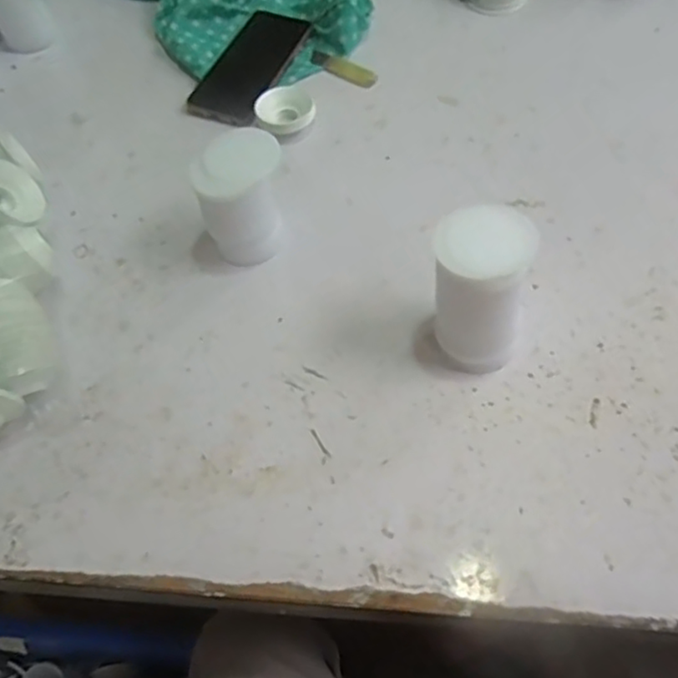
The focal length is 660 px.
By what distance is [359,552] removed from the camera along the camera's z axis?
432 mm

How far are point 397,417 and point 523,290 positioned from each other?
5.95 inches

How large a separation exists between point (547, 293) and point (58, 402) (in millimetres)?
394

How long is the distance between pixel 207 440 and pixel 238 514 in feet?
0.21

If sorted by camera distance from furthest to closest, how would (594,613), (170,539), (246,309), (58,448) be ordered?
(246,309)
(58,448)
(170,539)
(594,613)

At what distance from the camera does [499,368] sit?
1.618 ft

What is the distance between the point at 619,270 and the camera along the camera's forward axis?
1.758 feet

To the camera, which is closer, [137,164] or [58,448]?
[58,448]

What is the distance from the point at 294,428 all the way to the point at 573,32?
51.6cm

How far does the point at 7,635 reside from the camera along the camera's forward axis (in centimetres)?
74.7

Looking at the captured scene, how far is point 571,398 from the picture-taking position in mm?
477

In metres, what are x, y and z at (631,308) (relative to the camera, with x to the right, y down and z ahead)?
(0.229, -0.024, 0.514)

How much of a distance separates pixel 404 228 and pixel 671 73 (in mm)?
328

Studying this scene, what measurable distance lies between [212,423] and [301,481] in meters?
0.08

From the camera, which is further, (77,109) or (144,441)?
(77,109)

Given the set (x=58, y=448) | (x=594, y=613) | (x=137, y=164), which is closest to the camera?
(x=594, y=613)

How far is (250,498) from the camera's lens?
45.9 centimetres

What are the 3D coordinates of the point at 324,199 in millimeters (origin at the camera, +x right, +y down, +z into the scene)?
(-13, -127, 599)

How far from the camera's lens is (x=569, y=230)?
0.56m

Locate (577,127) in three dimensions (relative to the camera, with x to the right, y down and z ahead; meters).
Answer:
(0.223, -0.198, 0.615)

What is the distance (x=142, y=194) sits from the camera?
62.7cm

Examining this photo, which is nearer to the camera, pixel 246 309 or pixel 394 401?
pixel 394 401

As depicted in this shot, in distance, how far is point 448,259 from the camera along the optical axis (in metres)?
0.42
